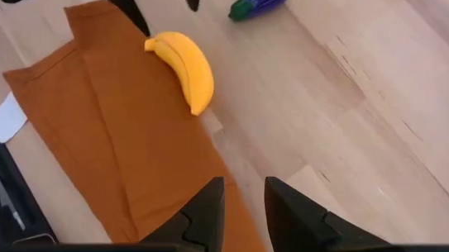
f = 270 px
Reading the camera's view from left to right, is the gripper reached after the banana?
Yes

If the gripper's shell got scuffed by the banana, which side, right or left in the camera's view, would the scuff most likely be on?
Left

